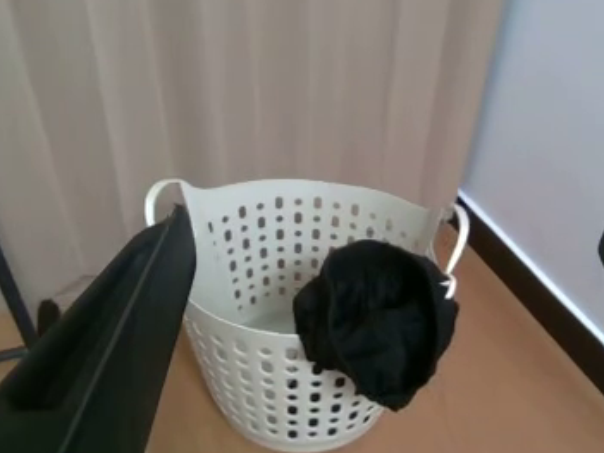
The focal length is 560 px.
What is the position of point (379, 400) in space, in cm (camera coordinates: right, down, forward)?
(9.1, 20.0, 63.3)

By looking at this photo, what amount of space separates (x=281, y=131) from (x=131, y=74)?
0.297m

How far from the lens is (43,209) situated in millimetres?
1080

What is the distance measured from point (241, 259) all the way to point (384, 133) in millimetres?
431

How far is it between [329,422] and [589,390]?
1.799ft

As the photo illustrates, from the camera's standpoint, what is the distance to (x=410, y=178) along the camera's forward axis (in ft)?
4.341

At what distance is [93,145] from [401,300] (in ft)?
1.995

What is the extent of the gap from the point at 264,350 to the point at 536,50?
777 mm

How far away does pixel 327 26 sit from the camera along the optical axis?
1032 mm

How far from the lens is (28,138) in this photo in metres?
1.008

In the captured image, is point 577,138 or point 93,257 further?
point 93,257

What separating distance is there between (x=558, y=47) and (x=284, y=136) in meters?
0.540

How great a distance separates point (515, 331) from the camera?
1143mm

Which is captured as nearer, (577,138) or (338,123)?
(577,138)

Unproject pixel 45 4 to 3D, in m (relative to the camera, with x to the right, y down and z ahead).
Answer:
(-0.370, -0.323, 0.878)

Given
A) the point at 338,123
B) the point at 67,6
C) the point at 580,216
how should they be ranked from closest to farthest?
the point at 67,6 < the point at 580,216 < the point at 338,123

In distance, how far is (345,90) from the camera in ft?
3.677

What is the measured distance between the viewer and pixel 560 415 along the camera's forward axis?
0.971 meters

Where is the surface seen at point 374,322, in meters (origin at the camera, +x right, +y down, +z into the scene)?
(0.092, 0.120, 0.690)

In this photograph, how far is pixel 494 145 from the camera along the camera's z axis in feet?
4.020

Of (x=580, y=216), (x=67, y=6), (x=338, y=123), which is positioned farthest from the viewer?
(x=338, y=123)

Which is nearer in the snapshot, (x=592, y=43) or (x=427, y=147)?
(x=592, y=43)

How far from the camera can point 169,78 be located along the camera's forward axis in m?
1.005
